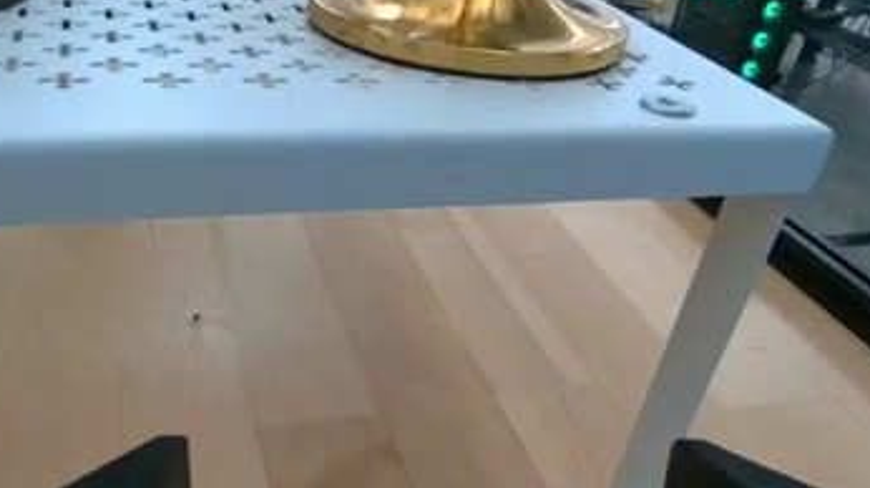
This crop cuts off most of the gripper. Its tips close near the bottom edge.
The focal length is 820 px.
Operator: Is the gripper lined up with the gold candlestick located at (461, 11) to within 30 mm? Answer yes or no.
Robot: No
